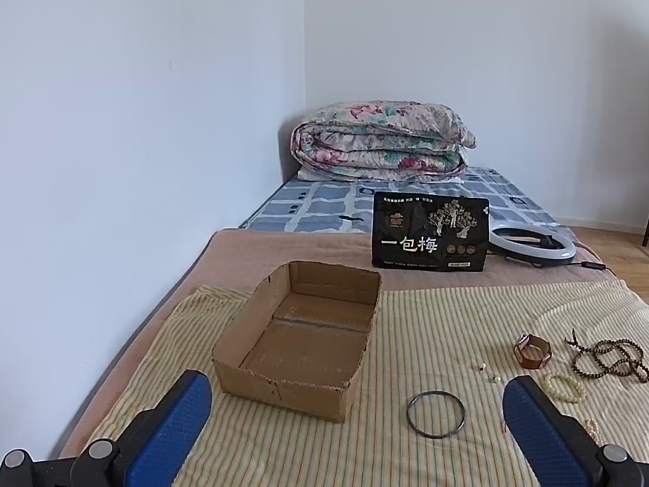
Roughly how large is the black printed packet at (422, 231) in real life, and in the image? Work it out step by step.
Actual size ≈ 23.3 cm
Endpoints: (372, 229), (488, 235)
Apparent size = √((488 − 372)² + (235 − 229)²) = 116 px
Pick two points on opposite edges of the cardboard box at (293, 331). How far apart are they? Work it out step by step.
Actual size ≈ 18.4 cm
Endpoints: (234, 318), (365, 348)
Apparent size = √((365 − 234)² + (348 − 318)²) = 134 px
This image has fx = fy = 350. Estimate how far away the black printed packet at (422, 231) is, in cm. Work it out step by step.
Depth = focal length × actual size / apparent size = 350 × 23.3 / 116 = 70.3 cm
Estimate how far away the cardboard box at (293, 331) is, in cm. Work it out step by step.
Depth = focal length × actual size / apparent size = 350 × 18.4 / 134 = 48.1 cm
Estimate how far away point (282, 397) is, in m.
0.37
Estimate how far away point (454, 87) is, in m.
1.61
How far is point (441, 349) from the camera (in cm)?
48.9
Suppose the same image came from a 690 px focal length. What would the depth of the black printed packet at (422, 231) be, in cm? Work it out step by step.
Depth = focal length × actual size / apparent size = 690 × 23.3 / 116 = 138.6 cm
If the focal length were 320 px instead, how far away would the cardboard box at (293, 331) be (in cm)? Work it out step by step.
Depth = focal length × actual size / apparent size = 320 × 18.4 / 134 = 43.9 cm
